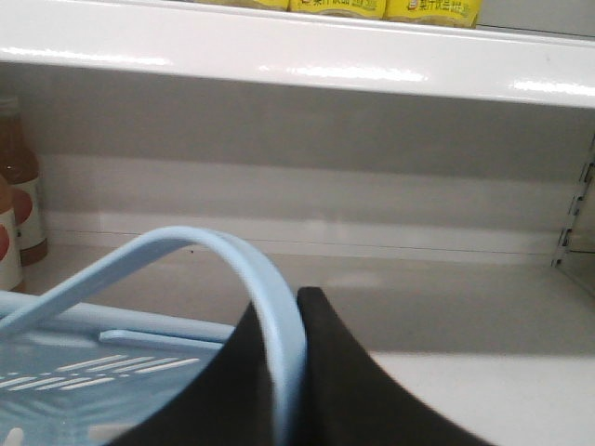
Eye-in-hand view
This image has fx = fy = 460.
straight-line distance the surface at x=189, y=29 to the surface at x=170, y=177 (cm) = 40
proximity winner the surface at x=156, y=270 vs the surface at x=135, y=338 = surface at x=135, y=338
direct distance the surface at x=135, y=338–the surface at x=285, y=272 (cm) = 38
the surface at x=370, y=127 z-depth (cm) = 57
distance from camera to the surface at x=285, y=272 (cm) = 57
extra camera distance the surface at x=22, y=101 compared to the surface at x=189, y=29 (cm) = 33
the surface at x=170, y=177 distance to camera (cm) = 57
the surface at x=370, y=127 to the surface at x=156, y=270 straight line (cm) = 31
